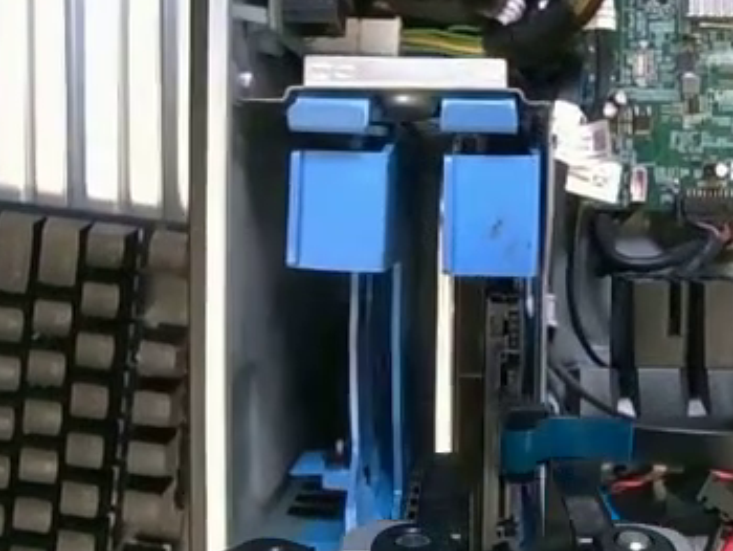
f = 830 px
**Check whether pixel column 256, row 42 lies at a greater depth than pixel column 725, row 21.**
no

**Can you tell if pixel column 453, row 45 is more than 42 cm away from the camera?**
no

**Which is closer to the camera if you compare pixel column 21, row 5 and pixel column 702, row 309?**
pixel column 702, row 309

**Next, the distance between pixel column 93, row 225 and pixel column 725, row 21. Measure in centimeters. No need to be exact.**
25 cm

